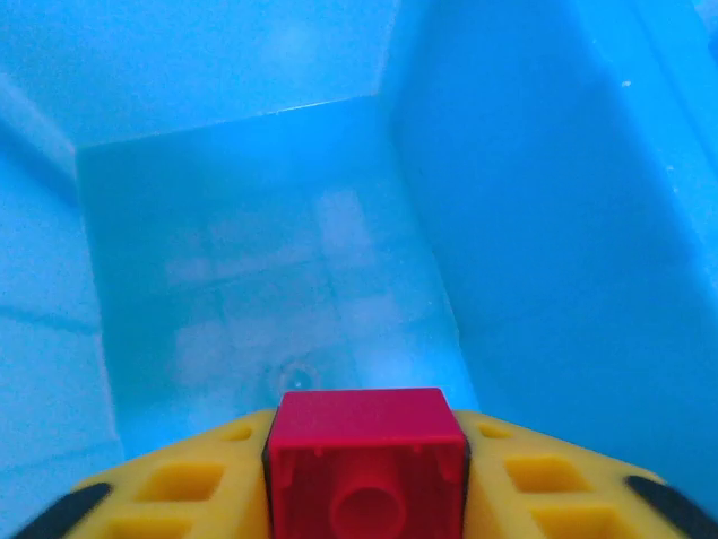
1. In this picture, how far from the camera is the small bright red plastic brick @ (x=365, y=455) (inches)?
2.8 inches
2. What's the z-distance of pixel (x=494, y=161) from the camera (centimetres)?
11.8 centimetres
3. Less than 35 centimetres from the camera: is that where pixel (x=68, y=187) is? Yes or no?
yes
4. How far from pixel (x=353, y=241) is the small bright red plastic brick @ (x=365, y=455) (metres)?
0.113 metres
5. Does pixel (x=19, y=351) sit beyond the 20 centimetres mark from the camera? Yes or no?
no
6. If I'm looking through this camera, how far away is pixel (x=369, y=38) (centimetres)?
15.6 centimetres
